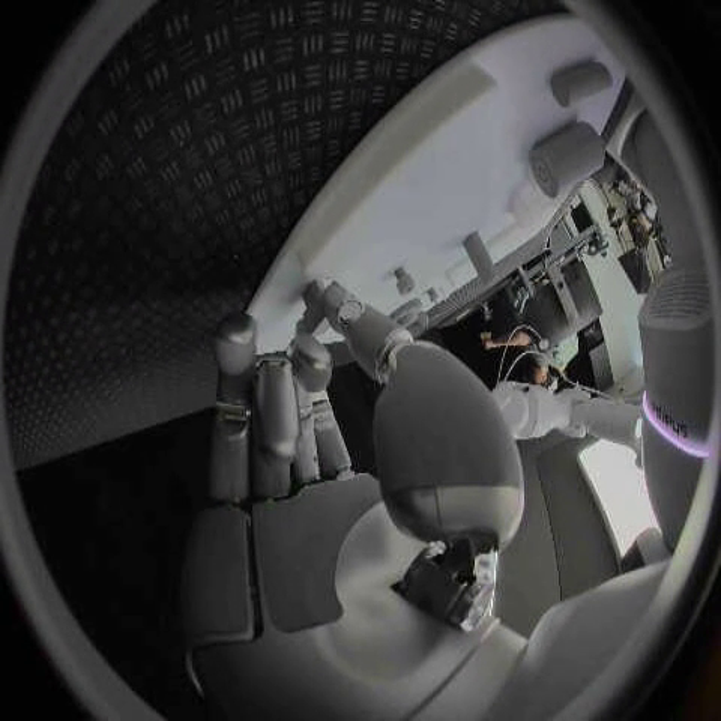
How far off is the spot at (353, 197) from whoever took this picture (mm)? Somewhere near 70 millimeters.
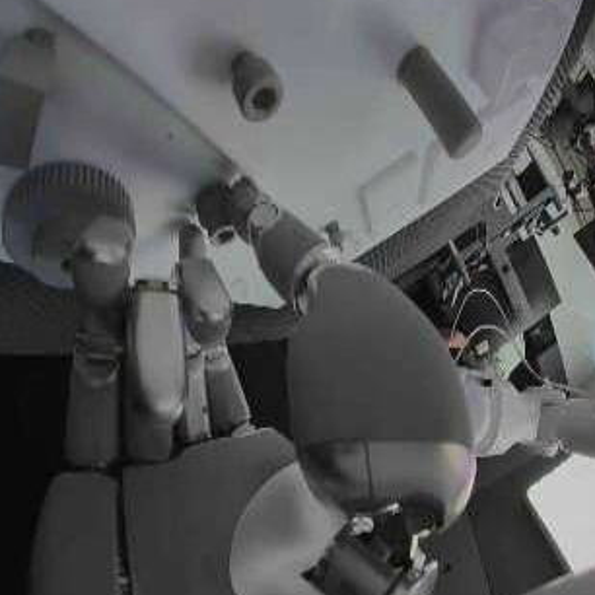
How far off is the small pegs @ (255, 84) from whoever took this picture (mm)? Somewhere near 58 millimeters.
